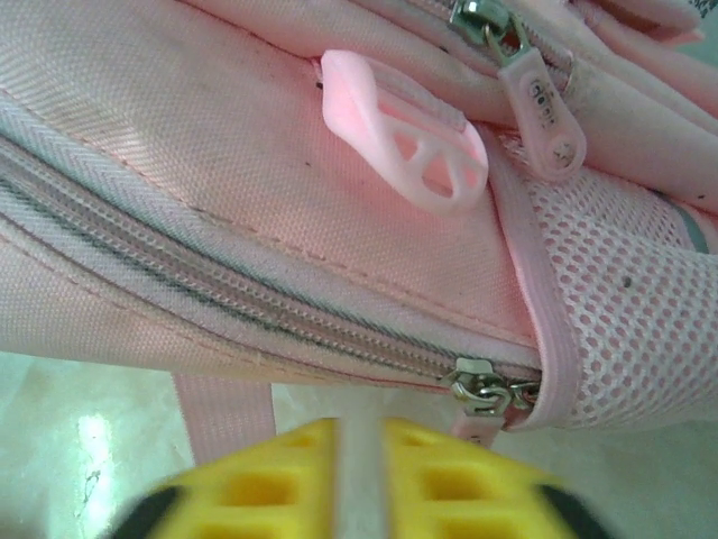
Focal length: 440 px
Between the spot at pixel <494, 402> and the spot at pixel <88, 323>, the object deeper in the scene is the spot at pixel <494, 402>.
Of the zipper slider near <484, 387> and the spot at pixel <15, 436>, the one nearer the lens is the zipper slider near <484, 387>.
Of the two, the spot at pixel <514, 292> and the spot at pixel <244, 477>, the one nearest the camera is the spot at pixel <244, 477>.
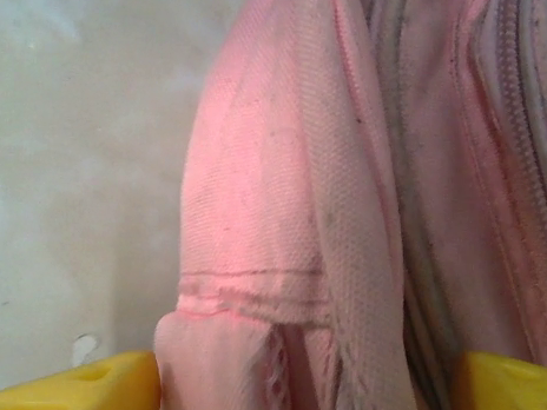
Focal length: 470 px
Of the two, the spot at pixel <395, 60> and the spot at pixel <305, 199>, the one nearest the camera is the spot at pixel <305, 199>.
